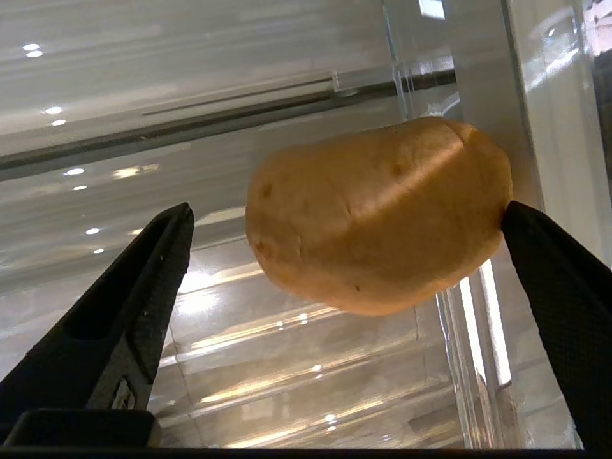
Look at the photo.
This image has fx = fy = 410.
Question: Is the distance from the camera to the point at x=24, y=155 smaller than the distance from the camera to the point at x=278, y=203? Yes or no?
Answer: No.

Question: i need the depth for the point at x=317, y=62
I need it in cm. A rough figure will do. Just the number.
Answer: 18

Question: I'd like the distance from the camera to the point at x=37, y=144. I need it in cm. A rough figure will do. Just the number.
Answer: 18

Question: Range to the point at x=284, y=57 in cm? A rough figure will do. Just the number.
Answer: 18

